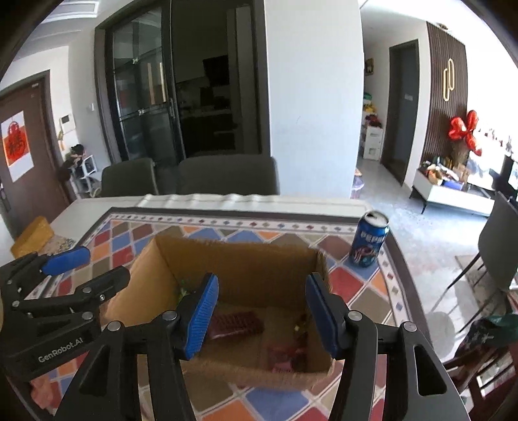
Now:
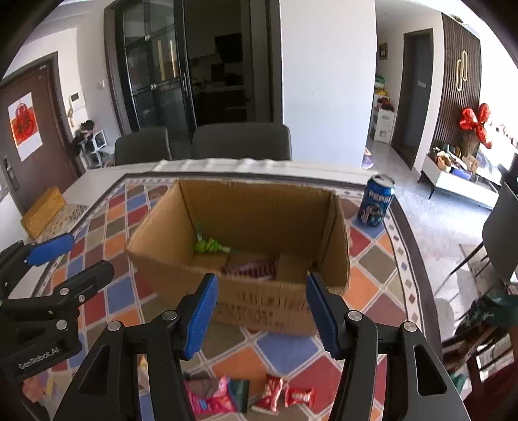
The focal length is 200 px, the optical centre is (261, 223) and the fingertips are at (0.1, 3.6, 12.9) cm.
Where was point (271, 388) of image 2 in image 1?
out of view
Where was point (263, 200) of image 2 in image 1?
[245, 258]
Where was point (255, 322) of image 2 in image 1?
[244, 376]
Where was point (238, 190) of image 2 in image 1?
[218, 249]
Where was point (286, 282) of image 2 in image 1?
[274, 338]
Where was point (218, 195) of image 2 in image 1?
[197, 252]
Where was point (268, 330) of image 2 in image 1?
[257, 385]
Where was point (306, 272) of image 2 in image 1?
[294, 328]
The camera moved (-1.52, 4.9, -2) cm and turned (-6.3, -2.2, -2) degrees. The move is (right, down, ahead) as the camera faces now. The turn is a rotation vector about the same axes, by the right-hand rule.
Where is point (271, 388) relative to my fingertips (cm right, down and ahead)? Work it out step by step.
Match in image 1: out of view, so can't triangulate
Depth by eye ~ 18.1 cm
Right of the camera ~ 1.1 cm
Down from the camera ~ 20.0 cm
From the fingertips = (right, down, depth) - fingertips = (1.1, 20.0, 18.1) - (0.1, 3.6, 12.9) = (1.0, 16.4, 5.2) cm
Would the fingertips close on that exact spot? no
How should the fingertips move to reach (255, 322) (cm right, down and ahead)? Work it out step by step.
Match in image 1: (244, 376)
Lens distortion: too large to triangulate
Depth by eye ~ 21.9 cm
Right of the camera ~ -0.7 cm
Down from the camera ~ 11.9 cm
From the fingertips = (right, down, depth) - fingertips = (-0.7, 11.9, 21.9) - (0.1, 3.6, 12.9) = (-0.8, 8.3, 9.0) cm
Would the fingertips close on that exact spot? no
